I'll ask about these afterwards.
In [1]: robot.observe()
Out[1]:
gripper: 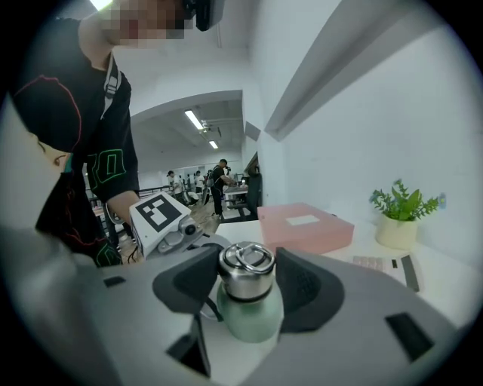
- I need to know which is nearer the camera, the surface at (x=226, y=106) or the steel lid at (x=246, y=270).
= steel lid at (x=246, y=270)
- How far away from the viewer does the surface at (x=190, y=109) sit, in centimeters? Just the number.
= 230
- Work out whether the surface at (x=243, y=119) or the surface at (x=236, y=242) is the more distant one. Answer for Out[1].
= surface at (x=243, y=119)
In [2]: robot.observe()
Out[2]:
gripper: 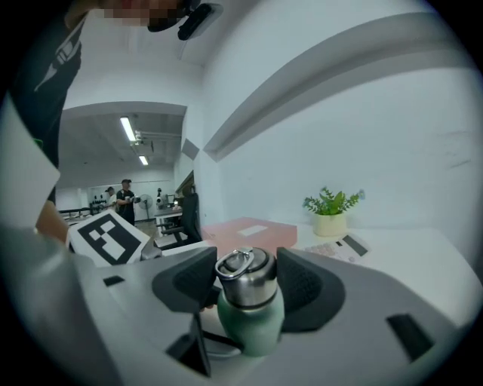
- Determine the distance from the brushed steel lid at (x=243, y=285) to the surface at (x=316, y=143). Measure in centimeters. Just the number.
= 57
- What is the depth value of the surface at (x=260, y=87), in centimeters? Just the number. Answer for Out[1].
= 98
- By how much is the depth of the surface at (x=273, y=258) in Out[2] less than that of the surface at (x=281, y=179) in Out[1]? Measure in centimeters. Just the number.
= 112
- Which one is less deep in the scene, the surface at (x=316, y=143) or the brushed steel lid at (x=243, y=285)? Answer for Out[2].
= brushed steel lid at (x=243, y=285)
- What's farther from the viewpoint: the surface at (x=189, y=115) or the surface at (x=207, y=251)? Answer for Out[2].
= surface at (x=189, y=115)
